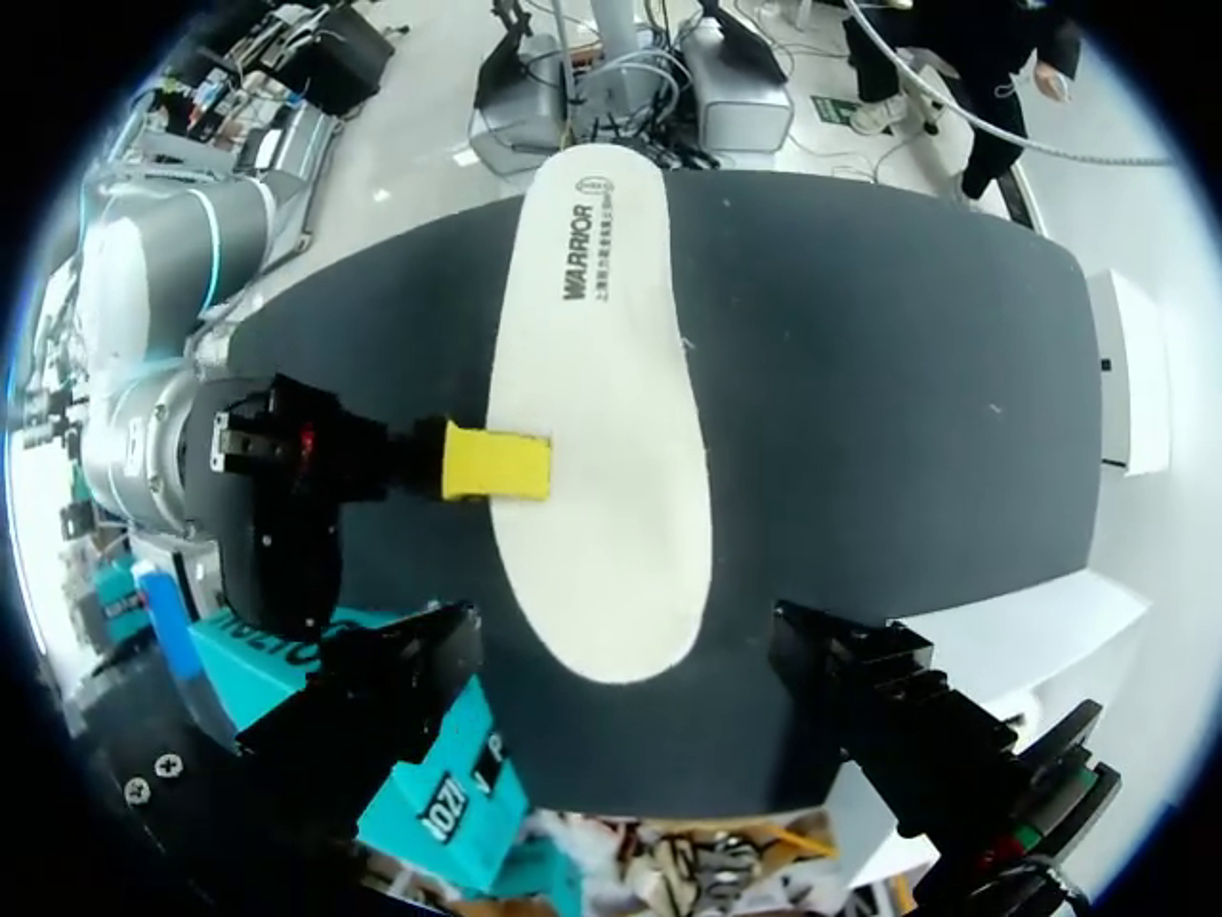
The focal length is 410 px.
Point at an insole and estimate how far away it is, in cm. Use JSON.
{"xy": [608, 562], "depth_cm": 14.8}
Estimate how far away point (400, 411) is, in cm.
32.4
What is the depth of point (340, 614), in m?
0.348
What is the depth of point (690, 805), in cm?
35.0
